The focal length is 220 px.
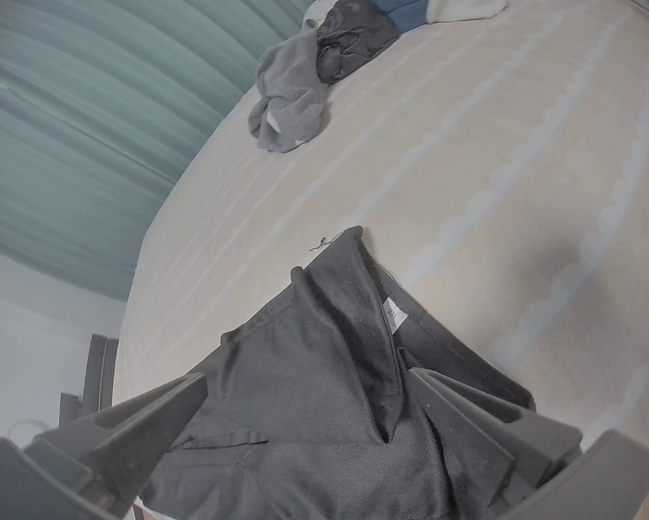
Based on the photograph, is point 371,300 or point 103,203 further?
point 103,203

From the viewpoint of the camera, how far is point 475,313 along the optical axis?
118 millimetres

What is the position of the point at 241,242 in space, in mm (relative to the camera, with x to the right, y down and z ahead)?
(-119, -26, 303)

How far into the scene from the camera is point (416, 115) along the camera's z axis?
200 mm

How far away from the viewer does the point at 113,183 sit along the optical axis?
3.682 ft

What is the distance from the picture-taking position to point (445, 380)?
7.4 cm

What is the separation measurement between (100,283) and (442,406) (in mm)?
2884

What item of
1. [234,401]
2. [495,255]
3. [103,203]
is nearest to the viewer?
[495,255]

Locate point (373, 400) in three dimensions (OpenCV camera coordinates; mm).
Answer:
(33, 88, 124)

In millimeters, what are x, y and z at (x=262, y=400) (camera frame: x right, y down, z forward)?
(-55, 129, 173)

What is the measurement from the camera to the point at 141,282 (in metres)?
0.746

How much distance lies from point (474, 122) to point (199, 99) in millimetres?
1521

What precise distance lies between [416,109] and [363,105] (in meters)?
0.086

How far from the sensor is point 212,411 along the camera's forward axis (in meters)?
0.203

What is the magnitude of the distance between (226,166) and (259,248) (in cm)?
36.5

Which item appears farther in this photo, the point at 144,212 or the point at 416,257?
the point at 144,212

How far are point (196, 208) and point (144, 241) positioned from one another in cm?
106.5

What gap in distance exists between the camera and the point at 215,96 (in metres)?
1.066

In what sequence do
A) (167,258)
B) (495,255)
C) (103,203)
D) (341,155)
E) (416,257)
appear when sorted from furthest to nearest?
(103,203) > (167,258) > (341,155) > (416,257) > (495,255)

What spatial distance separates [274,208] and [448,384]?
10.53 inches

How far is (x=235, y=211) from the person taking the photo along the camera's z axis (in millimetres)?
357

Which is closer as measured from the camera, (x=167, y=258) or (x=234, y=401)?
(x=234, y=401)

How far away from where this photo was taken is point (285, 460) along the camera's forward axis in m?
0.135
